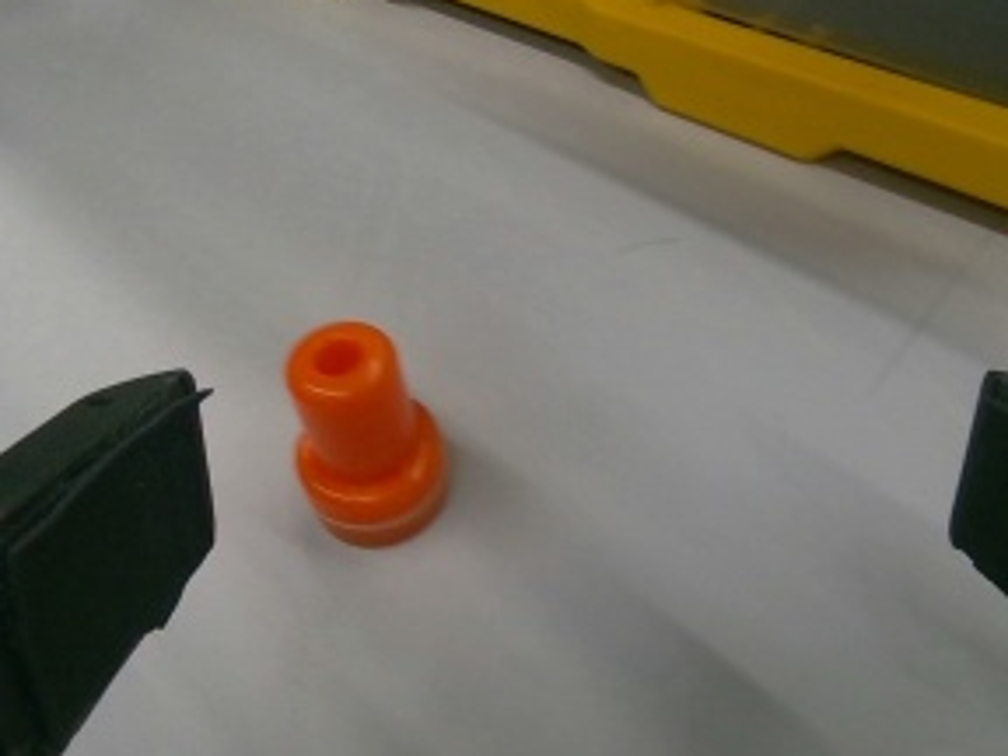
How wide does the hand have to open to take the orange plug, in millimetres?
About 23 mm.
the depth at the orange plug, in millimetres?
About 123 mm.
